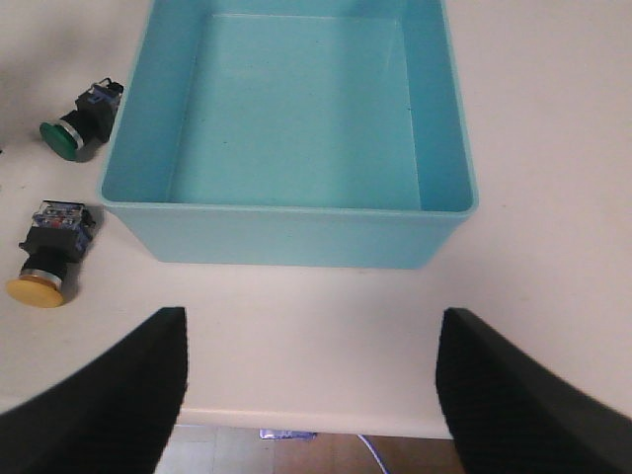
sensor-to-spot at pixel [546, 316] distance	15 inches
depth to the spot at pixel [437, 423]	13 inches
farther from viewpoint the spot at pixel [54, 176] vs the spot at pixel [592, 350]	The spot at pixel [54, 176]
the spot at pixel [265, 185] depth	17 inches
camera depth of the spot at pixel [422, 31]	17 inches
distance the spot at pixel [592, 350] to the spot at pixel [265, 185]	11 inches
